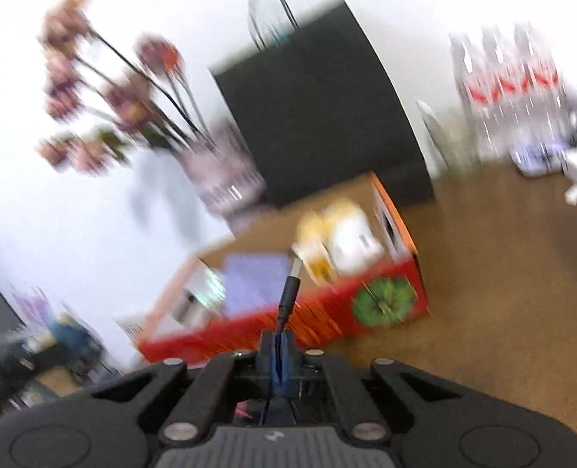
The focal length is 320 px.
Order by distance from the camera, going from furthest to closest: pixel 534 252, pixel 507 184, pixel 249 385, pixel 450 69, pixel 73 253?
pixel 73 253, pixel 450 69, pixel 507 184, pixel 534 252, pixel 249 385

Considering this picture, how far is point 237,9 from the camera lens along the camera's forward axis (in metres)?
0.456

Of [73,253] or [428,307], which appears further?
[73,253]

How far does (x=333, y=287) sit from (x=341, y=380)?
0.571 feet

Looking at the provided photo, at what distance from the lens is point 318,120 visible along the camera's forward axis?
1.433 feet

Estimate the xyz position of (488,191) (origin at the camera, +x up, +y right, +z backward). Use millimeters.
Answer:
(64, 274, -377)

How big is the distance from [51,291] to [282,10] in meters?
1.570

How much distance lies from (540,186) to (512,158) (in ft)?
0.339

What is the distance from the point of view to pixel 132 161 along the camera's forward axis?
2.325ft

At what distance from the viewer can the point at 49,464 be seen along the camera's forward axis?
0.032m

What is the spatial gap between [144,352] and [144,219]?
0.556 meters

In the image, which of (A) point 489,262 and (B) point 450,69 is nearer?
(A) point 489,262

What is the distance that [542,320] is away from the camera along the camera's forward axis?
183 millimetres

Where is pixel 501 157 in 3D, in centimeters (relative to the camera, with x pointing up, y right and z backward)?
(13.3, 34.9, -43.0)

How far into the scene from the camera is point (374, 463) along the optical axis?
0.043 m

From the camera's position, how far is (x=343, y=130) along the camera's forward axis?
431 mm

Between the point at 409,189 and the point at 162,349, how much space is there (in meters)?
0.383

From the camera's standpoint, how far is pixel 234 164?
51.9 centimetres

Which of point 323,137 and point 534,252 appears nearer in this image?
point 534,252

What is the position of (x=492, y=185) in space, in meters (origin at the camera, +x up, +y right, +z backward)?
(0.075, 0.287, -0.382)

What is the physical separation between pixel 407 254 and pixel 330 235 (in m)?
0.166

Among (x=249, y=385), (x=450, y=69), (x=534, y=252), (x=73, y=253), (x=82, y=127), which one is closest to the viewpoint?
(x=249, y=385)

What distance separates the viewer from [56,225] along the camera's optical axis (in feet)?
3.124
